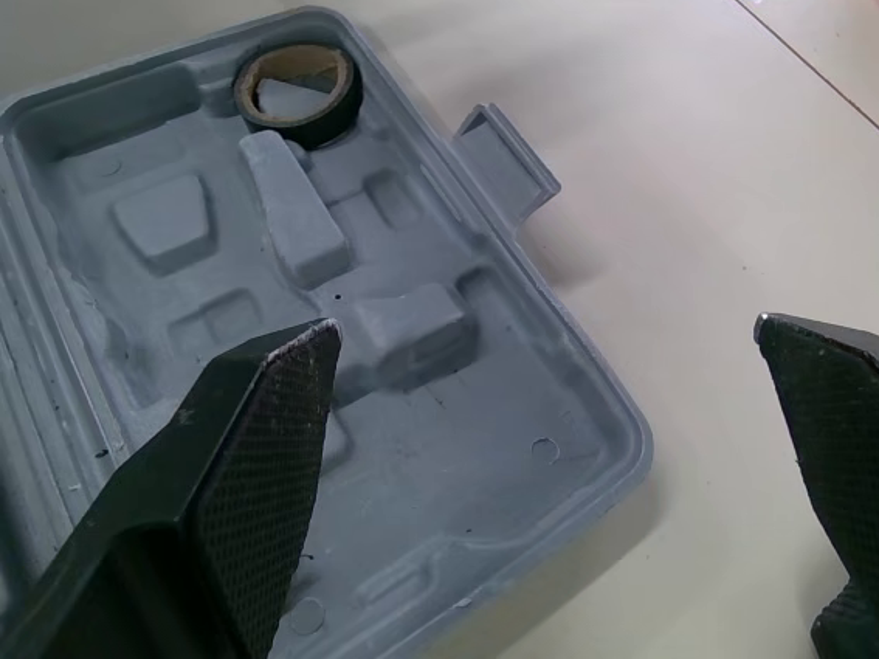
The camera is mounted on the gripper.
**Question:** width check, the tape roll @ 307,69 vs 7.3 centimeters: is it wider
**Answer:** No.

**Question:** Report the depth value at the tape roll @ 307,69. Tell me briefly.
**Answer:** The camera sees the tape roll @ 307,69 at a depth of 22.4 centimeters.

